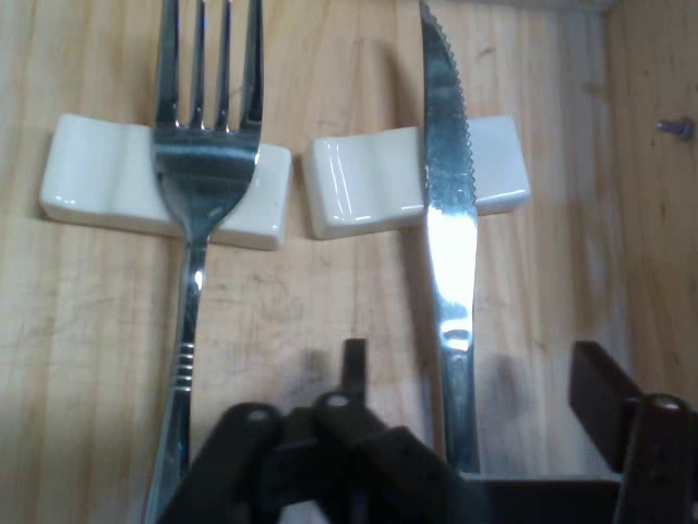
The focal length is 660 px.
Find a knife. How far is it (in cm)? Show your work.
Location: (452, 213)
Edge pixels: (428, 236), (476, 235)
Span in pixels = √((476 − 428)² + (236 − 235)²) = 48 px
Real span ≈ 1.6 cm
Distance from the camera = focal length × real span / span in pixels = 660 × 1.6 / 48 = 22.0 cm
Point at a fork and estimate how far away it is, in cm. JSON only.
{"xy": [204, 166], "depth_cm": 20.2}
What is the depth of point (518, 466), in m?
0.22
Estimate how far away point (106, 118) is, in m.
0.23
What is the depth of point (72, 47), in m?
0.23
